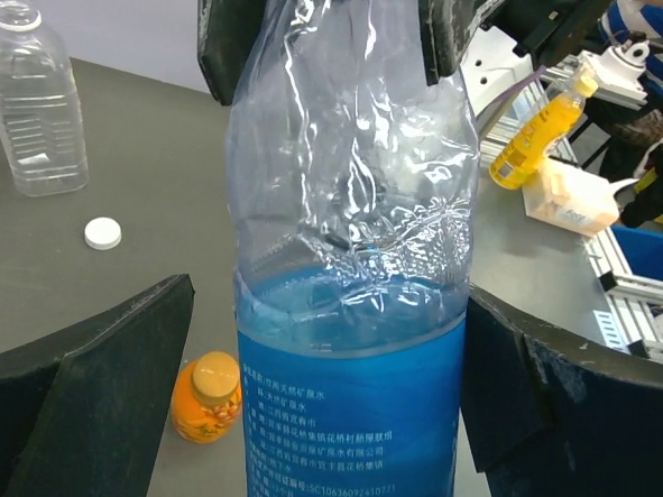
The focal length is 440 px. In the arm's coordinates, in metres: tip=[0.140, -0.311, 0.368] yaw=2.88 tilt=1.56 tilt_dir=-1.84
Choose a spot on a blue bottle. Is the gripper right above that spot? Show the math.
Blue bottle: pixel (352, 155)
Where the gripper would land: (312, 285)
Gap right in the picture ≈ -0.010 m (as if seen from straight overhead; perspective puts the point's pixel right of the landing spot)
Gap up in the picture ≈ -0.015 m (as if seen from straight overhead; perspective puts the point's pixel above the landing spot)
Picture right, in the arm's axes = (cos(yaw), sin(yaw)) = (cos(2.88), sin(2.88)) = (-0.966, 0.259)
Picture up, in the arm's axes = (-sin(yaw), cos(yaw)) = (-0.259, -0.966)
Move = gap right × picture right + gap up × picture up = -0.010 × (-0.966, 0.259) + (-0.015) × (-0.259, -0.966) = (0.014, 0.012) m
Target = tip + move = (0.140, -0.311) + (0.014, 0.012) = (0.154, -0.299) m
Distance to move = √(0.014² + 0.012²) = 0.018 m
Lined up (within 0.02 m)? 0.018 < 0.02, so yes
